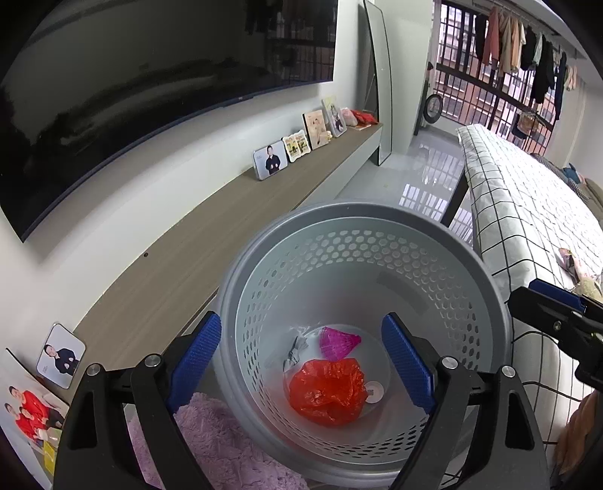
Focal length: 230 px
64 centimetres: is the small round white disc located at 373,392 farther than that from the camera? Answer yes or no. no
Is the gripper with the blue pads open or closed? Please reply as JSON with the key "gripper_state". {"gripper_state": "open"}
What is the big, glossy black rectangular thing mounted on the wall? A flat-screen TV
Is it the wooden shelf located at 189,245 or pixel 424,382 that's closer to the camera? That's pixel 424,382.
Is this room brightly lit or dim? Brightly lit
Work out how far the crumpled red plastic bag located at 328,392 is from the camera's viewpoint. Looks like 26.3 centimetres.
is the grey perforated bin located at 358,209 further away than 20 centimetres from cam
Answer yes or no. yes
